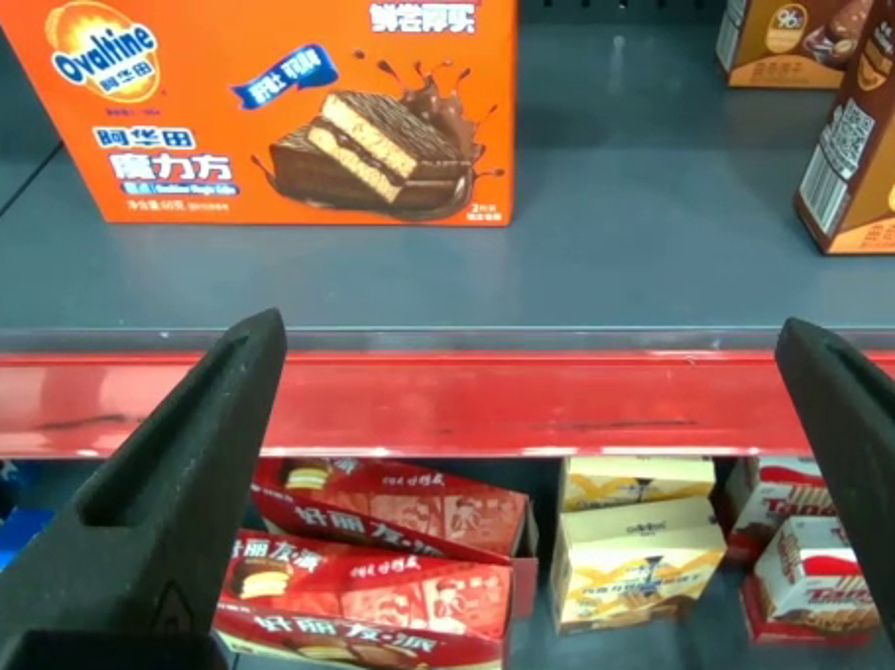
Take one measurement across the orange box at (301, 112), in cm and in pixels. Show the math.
Actual size ≈ 19.3 cm
Edge pixels: (50, 112), (514, 112)
Size in the image = 514 - 50 = 464 px
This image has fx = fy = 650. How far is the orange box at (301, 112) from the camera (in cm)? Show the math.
Distance = focal length × actual size / size in the image = 650 × 19.3 / 464 = 27.0 cm
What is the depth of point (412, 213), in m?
0.293
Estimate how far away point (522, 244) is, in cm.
28.5
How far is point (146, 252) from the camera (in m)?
0.287
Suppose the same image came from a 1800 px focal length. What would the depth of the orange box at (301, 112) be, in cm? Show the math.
Distance = focal length × actual size / size in the image = 1800 × 19.3 / 464 = 74.9 cm
